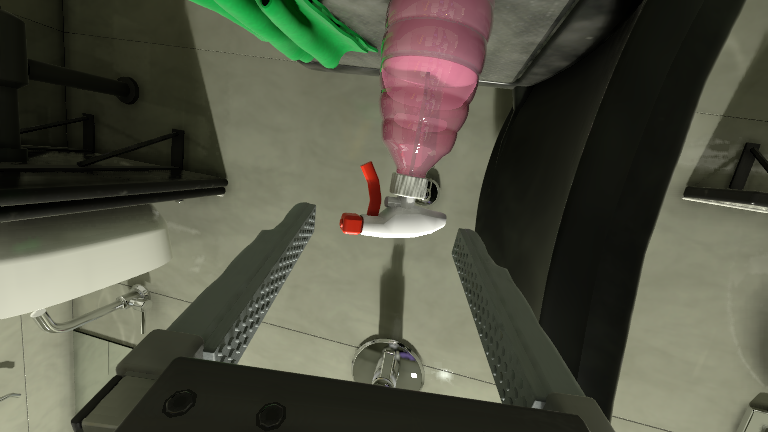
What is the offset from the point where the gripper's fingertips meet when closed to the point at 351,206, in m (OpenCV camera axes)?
(-0.071, -0.028, 0.478)

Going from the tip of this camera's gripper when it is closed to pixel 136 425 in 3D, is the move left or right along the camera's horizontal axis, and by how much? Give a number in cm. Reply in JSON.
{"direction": "left", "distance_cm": 3.9}

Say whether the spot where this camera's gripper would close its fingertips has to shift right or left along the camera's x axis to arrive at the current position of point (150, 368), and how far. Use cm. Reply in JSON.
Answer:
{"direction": "left", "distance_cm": 4.9}

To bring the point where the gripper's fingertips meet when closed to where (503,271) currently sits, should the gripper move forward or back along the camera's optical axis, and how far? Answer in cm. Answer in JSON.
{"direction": "back", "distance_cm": 4.1}

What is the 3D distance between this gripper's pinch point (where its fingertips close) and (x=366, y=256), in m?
0.50

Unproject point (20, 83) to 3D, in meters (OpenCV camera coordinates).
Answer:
(-0.574, -0.209, 0.473)

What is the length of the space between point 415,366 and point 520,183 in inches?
18.69

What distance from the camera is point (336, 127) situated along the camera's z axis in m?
0.62

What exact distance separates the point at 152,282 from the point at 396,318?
637mm

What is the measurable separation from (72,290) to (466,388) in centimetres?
73.0

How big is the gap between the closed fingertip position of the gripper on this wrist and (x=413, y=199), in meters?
0.10

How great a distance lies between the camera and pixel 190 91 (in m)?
0.67

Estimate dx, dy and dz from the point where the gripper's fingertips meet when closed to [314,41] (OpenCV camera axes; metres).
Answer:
(-0.078, -0.201, 0.163)

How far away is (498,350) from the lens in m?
0.10

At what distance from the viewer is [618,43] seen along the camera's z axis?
0.812 feet

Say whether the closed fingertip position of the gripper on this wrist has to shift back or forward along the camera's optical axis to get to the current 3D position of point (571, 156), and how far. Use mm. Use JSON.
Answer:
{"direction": "forward", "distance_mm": 113}

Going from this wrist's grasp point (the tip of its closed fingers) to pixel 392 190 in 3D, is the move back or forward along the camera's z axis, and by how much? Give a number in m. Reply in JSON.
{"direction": "forward", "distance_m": 0.095}

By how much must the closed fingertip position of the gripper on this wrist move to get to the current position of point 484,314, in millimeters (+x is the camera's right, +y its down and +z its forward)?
(37, 29, -56)

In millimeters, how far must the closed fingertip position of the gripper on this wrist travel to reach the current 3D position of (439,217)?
124

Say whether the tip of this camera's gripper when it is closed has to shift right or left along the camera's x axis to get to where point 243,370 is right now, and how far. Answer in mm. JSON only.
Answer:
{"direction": "left", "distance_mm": 27}
